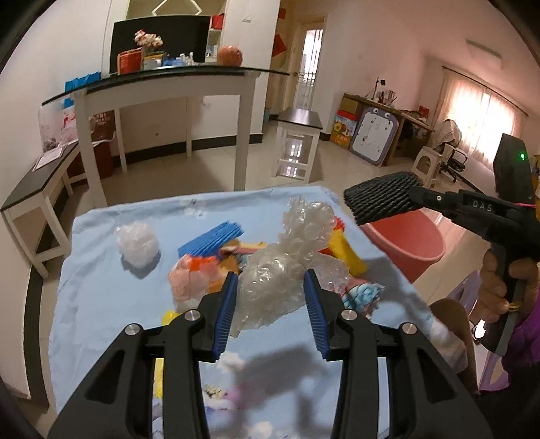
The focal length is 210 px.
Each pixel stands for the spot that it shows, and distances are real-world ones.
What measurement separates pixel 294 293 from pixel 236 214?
10.17 inches

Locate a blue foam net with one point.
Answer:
(211, 236)

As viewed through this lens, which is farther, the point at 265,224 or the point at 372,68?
the point at 372,68

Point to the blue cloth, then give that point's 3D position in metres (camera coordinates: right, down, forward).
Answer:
[101,287], at (-0.232, 0.089, 0.204)

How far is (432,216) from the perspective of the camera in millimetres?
1573

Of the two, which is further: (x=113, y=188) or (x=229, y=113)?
(x=229, y=113)

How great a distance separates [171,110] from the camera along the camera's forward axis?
1.465 m

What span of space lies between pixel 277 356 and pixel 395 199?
0.216 m

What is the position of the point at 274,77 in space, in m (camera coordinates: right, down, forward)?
(0.072, -2.412, 2.856)

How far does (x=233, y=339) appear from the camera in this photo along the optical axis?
0.195 m

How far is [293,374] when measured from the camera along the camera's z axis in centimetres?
16.9

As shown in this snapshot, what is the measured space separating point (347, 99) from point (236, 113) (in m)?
1.552

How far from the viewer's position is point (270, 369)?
0.172 metres

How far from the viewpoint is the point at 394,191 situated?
0.677 ft

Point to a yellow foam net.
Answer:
(348,252)

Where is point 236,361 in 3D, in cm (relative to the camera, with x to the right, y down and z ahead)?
(-3.5, 14.2, 17.6)

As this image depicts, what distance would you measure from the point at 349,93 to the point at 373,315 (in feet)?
10.055

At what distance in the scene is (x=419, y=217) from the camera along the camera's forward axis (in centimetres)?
40.5

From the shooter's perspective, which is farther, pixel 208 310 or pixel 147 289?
pixel 147 289

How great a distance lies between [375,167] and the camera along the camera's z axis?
7.191 ft
